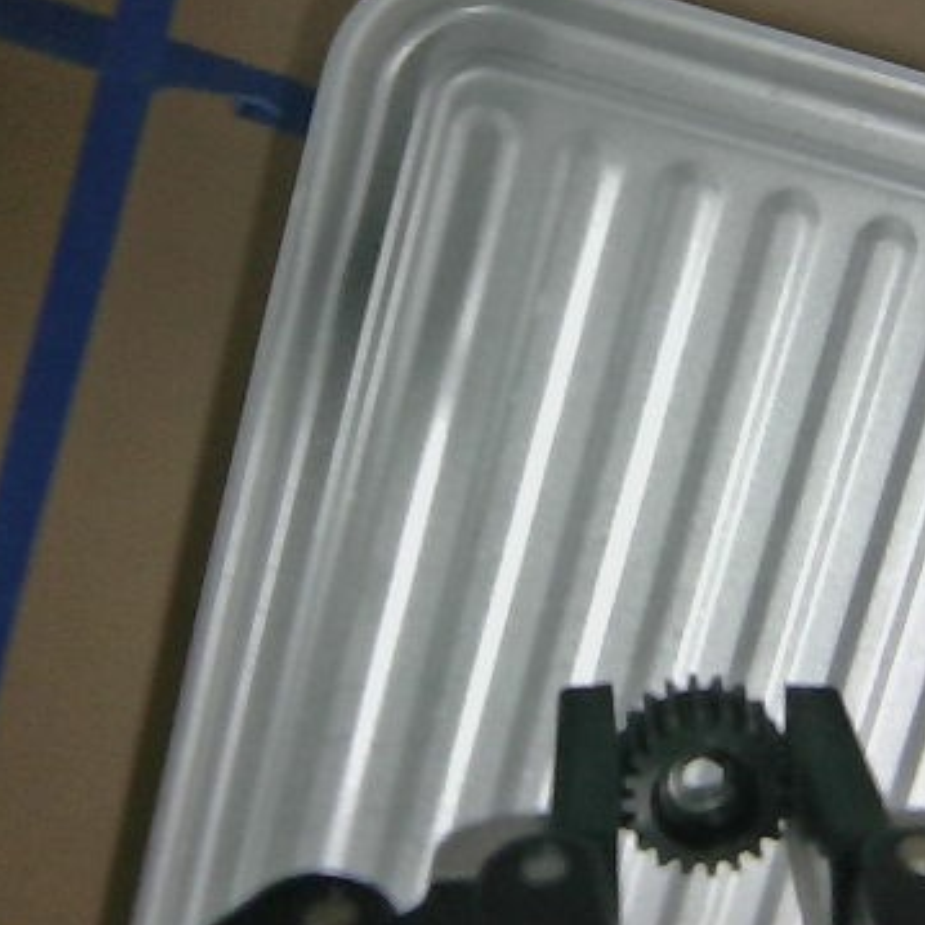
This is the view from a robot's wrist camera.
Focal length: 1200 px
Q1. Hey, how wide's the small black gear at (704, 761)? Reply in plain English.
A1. Roughly 2 cm.

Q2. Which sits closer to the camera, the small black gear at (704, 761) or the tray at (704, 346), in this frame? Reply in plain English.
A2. Going with the small black gear.

